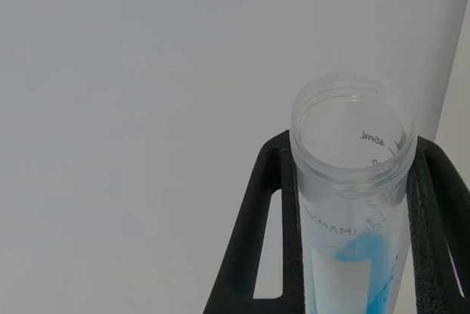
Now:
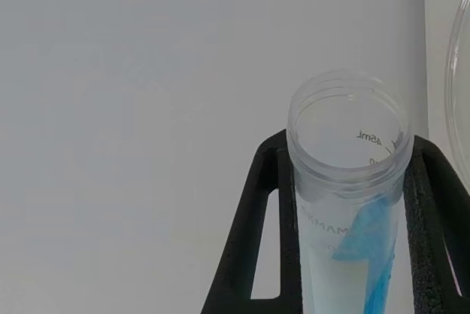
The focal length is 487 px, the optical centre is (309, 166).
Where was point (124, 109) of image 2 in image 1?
[158, 54]
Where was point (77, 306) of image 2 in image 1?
[61, 231]
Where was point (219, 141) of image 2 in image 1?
[239, 110]
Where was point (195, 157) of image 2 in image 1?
[213, 119]
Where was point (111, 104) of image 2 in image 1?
[147, 46]
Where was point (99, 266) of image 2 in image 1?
[94, 198]
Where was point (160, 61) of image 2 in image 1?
[205, 19]
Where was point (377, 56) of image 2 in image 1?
[404, 74]
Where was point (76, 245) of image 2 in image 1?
[77, 171]
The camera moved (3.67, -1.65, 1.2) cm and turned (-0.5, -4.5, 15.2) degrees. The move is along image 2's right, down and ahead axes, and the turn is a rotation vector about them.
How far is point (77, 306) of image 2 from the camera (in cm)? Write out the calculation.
In image 1: (61, 231)
Lens distortion: small
With the camera's turn undone = (61, 231) rotated by (0.5, 4.5, -15.2) degrees = (131, 280)
Shift in x = 131 - 77 = 54 px
Pixels from centre = 131 - 309 = -178 px
Depth = (focal length × move right - pixels from centre × move ahead) / shift = (487 × 3.67 - (-178) × 1.2) / 54 = (1787.29 - (-213.6)) / 54 = 2000.89 / 54 = 37.1 cm
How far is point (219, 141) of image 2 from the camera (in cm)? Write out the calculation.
In image 1: (239, 110)
Lens distortion: small
With the camera's turn undone = (239, 110) rotated by (0.5, 4.5, -15.2) degrees = (265, 121)
Shift in x = 265 - 219 = 46 px
Pixels from centre = 265 - 309 = -44 px
Depth = (focal length × move right - pixels from centre × move ahead) / shift = (487 × 3.67 - (-44) × 1.2) / 46 = (1787.29 - (-52.8)) / 46 = 1840.09 / 46 = 40.0 cm
